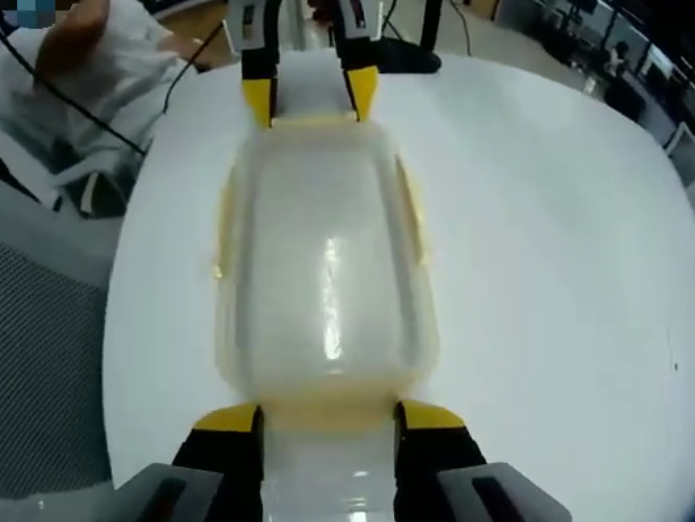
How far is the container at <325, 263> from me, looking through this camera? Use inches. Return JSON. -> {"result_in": 6.3}
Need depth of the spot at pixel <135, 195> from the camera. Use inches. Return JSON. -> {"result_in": 7.9}
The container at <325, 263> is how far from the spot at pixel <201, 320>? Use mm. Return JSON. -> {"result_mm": 88}
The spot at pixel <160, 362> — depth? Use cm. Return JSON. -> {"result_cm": 14.4}
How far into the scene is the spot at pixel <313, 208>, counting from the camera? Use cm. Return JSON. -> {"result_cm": 17.1}
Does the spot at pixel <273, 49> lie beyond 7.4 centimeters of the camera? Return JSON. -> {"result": true}
